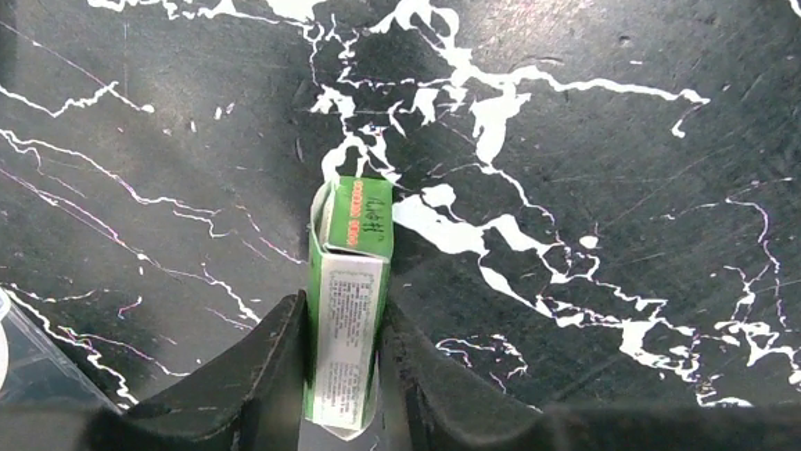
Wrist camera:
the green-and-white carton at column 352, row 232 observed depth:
11.6 cm
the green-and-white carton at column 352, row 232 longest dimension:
6.8 cm
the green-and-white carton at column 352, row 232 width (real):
1.6 cm
